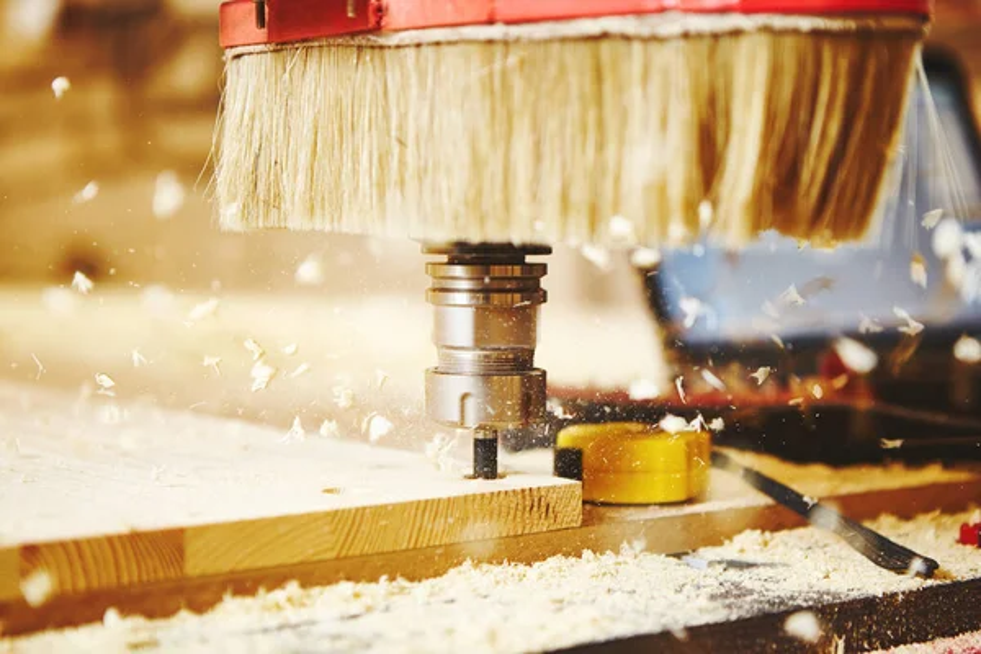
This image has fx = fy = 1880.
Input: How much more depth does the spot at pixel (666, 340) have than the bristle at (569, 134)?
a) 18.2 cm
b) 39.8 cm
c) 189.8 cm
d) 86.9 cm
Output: b
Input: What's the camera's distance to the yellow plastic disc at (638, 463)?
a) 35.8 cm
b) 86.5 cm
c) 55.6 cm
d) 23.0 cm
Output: b
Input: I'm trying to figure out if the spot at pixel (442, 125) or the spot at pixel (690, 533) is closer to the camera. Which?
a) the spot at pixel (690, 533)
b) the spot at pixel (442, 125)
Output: b
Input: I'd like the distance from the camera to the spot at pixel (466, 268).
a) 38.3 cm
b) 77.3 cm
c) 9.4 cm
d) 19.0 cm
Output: b
